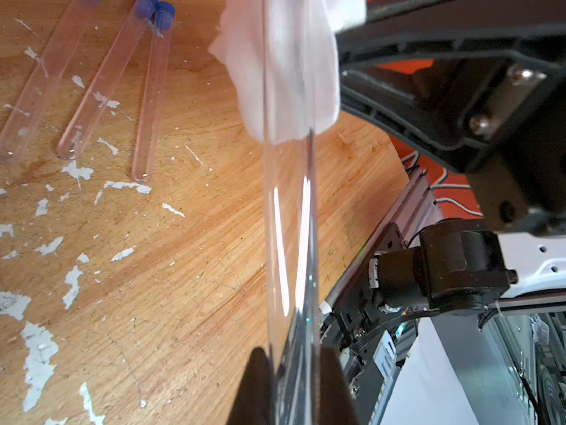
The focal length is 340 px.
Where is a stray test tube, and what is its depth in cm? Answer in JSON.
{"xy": [144, 152], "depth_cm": 25.8}
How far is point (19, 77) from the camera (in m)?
0.211
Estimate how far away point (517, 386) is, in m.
0.710
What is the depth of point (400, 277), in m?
0.398
